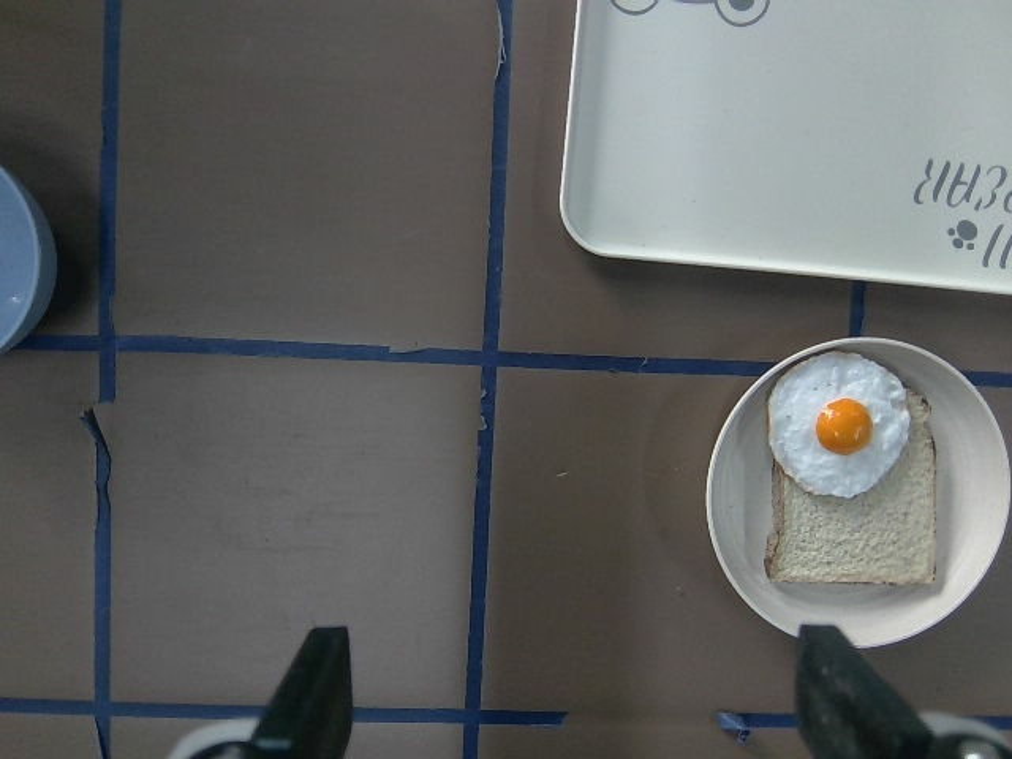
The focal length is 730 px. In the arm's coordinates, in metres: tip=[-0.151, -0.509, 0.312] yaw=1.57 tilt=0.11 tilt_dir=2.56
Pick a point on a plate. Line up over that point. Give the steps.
Plate: at (876, 615)
Going straight down, the gripper lands at: (504, 461)
Error right in the image ≈ 0.241 m
Error up in the image ≈ -0.106 m
Image right, in the arm's axes = (cos(yaw), sin(yaw)) = (cos(1.57), sin(1.57)) = (0.001, 1.000)
Image up, in the arm's axes = (-sin(yaw), cos(yaw)) = (-1.000, 0.001)
Move = error right * image right + error up * image up = 0.241 * (0.001, 1.000) + (-0.106) * (-1.000, 0.001) = (0.106, 0.241) m
Goal = tip + move = (-0.151, -0.509) + (0.106, 0.241) = (-0.045, -0.268) m
Length of the move = sqrt(0.106^2 + 0.241^2) = 0.263 m
Lined up before moving (within 0.02 m)? 0.263 >= 0.02, so no
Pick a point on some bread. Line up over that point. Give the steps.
Bread: at (873, 536)
Going straight down, the gripper lands at: (504, 461)
Error right in the image ≈ 0.235 m
Error up in the image ≈ -0.052 m
Image right, in the arm's axes = (cos(yaw), sin(yaw)) = (cos(1.57), sin(1.57)) = (0.001, 1.000)
Image up, in the arm's axes = (-sin(yaw), cos(yaw)) = (-1.000, 0.001)
Move = error right * image right + error up * image up = 0.235 * (0.001, 1.000) + (-0.052) * (-1.000, 0.001) = (0.052, 0.235) m
Goal = tip + move = (-0.151, -0.509) + (0.052, 0.235) = (-0.099, -0.274) m
Length of the move = sqrt(0.052^2 + 0.235^2) = 0.241 m
Lined up before moving (within 0.02 m)? 0.241 >= 0.02, so no
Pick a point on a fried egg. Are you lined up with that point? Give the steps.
Fried egg: at (838, 404)
Going straight down, the gripper lands at: (504, 461)
Error right in the image ≈ 0.206 m
Error up in the image ≈ 0.034 m
Image right, in the arm's axes = (cos(yaw), sin(yaw)) = (cos(1.57), sin(1.57)) = (0.001, 1.000)
Image up, in the arm's axes = (-sin(yaw), cos(yaw)) = (-1.000, 0.001)
Move = error right * image right + error up * image up = 0.206 * (0.001, 1.000) + 0.034 * (-1.000, 0.001) = (-0.034, 0.206) m
Goal = tip + move = (-0.151, -0.509) + (-0.034, 0.206) = (-0.185, -0.303) m
Length of the move = sqrt((-0.034)^2 + 0.206^2) = 0.209 m
Lined up (within 0.02 m)? 0.209 >= 0.02, so no
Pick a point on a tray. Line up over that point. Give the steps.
Tray: at (824, 138)
Going straight down, the gripper lands at: (504, 461)
Error right in the image ≈ 0.210 m
Error up in the image ≈ 0.205 m
Image right, in the arm's axes = (cos(yaw), sin(yaw)) = (cos(1.57), sin(1.57)) = (0.001, 1.000)
Image up, in the arm's axes = (-sin(yaw), cos(yaw)) = (-1.000, 0.001)
Move = error right * image right + error up * image up = 0.210 * (0.001, 1.000) + 0.205 * (-1.000, 0.001) = (-0.205, 0.210) m
Goal = tip + move = (-0.151, -0.509) + (-0.205, 0.210) = (-0.356, -0.299) m
Length of the move = sqrt((-0.205)^2 + 0.210^2) = 0.293 m
Lined up before moving (within 0.02 m)? 0.293 >= 0.02, so no
